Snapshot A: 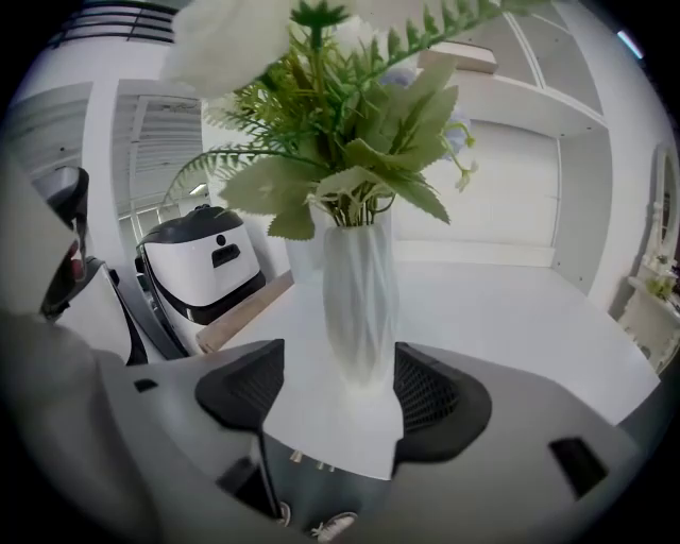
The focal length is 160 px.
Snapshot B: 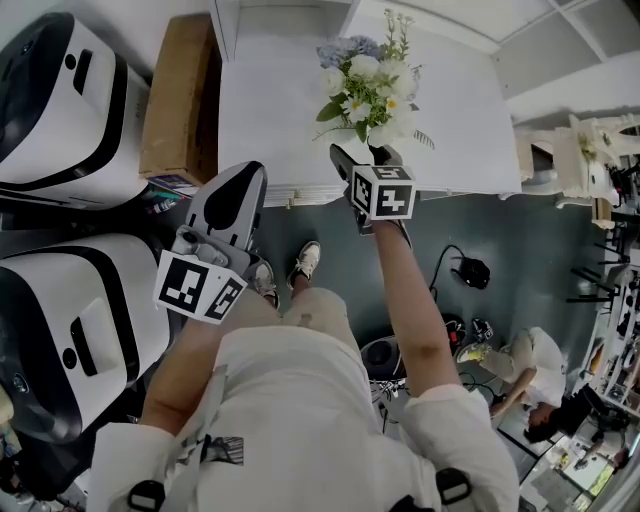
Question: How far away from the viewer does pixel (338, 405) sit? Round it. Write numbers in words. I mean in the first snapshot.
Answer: Twenty centimetres.

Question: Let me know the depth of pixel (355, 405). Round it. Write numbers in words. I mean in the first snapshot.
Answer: Nineteen centimetres.

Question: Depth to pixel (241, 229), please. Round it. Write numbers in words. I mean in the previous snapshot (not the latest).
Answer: Seventy-nine centimetres.

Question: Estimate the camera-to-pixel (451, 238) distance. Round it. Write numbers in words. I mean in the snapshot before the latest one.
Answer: Fifty-two centimetres.

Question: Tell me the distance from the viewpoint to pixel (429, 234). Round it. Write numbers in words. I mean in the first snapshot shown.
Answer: Fifty-six centimetres.

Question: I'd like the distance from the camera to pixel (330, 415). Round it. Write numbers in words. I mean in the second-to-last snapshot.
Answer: Eighteen centimetres.

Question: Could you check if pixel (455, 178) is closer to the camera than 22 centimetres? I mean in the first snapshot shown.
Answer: No.

